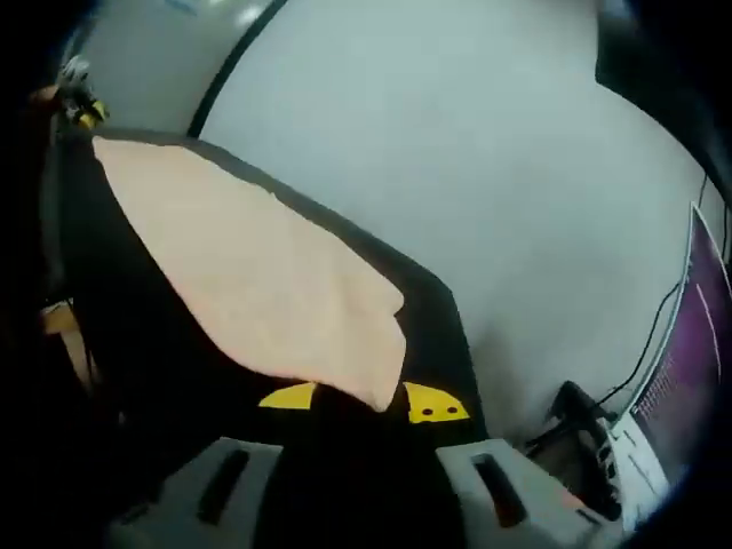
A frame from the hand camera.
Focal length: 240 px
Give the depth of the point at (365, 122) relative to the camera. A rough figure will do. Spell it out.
Sixty-four centimetres

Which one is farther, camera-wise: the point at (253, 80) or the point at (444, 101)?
The point at (253, 80)

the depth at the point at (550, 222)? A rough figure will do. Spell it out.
Fifty-six centimetres

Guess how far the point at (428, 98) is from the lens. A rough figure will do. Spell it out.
Fifty-seven centimetres

